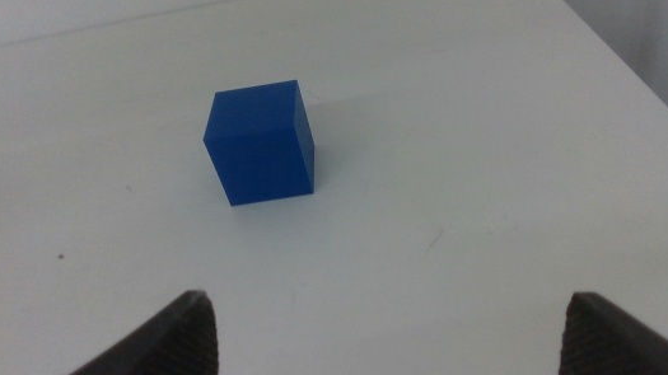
The distance from the camera to the blue cube at (258, 145) is 31.8 cm.
In this image, the depth of the surface at (388, 156) is roughly 36.1 cm.
The estimated distance from the blue cube at (258, 145) to the surface at (569, 10) is 30.5 cm.
The surface at (204, 101) appears at a camera distance of 45.8 cm.
The depth of the surface at (99, 360) is 8.8 cm.
Of the surface at (250, 285) and the surface at (288, 70), the one farther from the camera is the surface at (288, 70).
